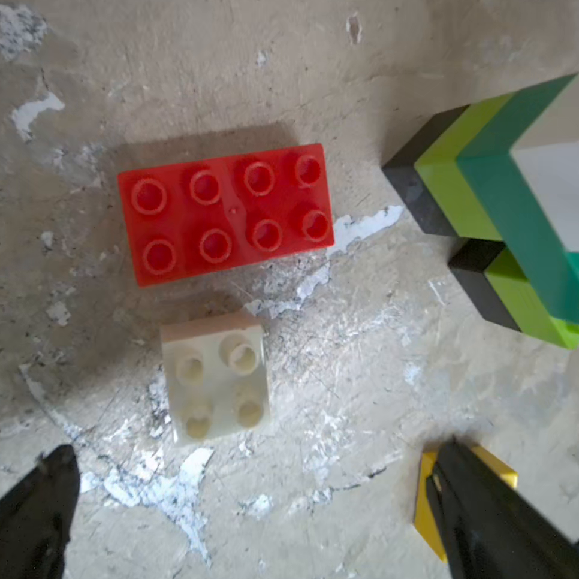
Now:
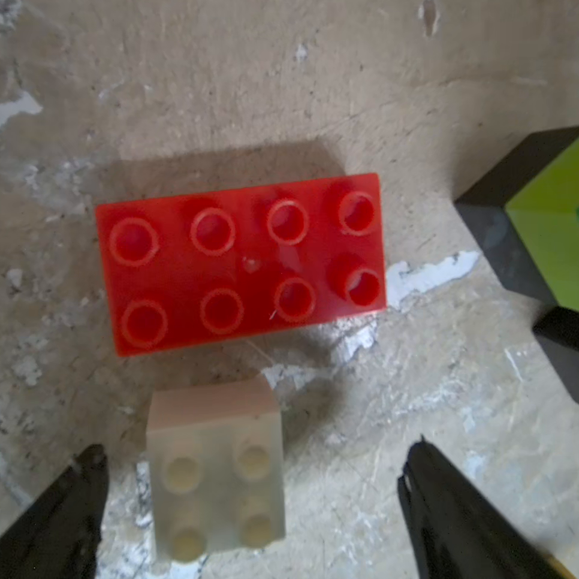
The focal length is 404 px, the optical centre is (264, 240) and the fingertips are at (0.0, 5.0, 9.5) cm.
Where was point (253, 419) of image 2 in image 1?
[241, 330]
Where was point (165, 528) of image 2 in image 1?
[180, 413]
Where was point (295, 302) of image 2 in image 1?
[267, 238]
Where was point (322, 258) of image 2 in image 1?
[286, 206]
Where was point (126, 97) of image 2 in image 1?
[129, 95]
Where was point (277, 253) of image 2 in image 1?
[253, 202]
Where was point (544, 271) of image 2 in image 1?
[444, 209]
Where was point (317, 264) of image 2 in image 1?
[282, 210]
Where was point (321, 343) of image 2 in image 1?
[289, 282]
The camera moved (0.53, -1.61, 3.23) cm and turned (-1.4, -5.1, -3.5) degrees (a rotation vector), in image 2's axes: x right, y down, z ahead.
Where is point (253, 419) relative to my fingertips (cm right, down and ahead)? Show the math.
Same point in image 1: (241, 330)
Lens distortion: small
With the camera's turn undone = (241, 330) rotated by (1.4, 5.1, 3.5) degrees = (272, 319)
Disparity in y = 319 - 419 = -100 px
Pixels from centre = 319 - 240 = 79 px
Depth = (focal length × move down - pixels from centre × move ahead) / disparity = (404 × (-1.61) - 79 × 3.23) / (-100) = (-650.44 - 255.17) / (-100) = -905.61 / (-100) = 9.1 cm
Right of the camera ≈ -0.3 cm
Down from the camera ≈ 3.8 cm
From the fingertips = (right, down, depth) - fingertips = (-0.3, 3.8, 9.1) - (0.0, 5.0, 9.5) = (-0.3, -1.2, -0.4) cm
Between the fingers? maybe
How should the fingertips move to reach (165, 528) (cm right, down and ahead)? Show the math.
Same point in image 1: (180, 413)
Lens distortion: small
With the camera's turn undone = (180, 413) rotated by (1.4, 5.1, 3.5) degrees = (208, 395)
Disparity in y = 395 - 528 = -133 px
Pixels from centre = 395 - 240 = 155 px
Depth = (focal length × move down - pixels from centre × move ahead) / disparity = (404 × (-1.61) - 155 × 3.23) / (-133) = (-650.44 - 500.65) / (-133) = -1151.09 / (-133) = 8.7 cm
Right of the camera ≈ -2.1 cm
Down from the camera ≈ 5.8 cm
From the fingertips = (right, down, depth) - fingertips = (-2.1, 5.8, 8.7) - (0.0, 5.0, 9.5) = (-2.1, 0.8, -0.8) cm
Between the fingers? maybe
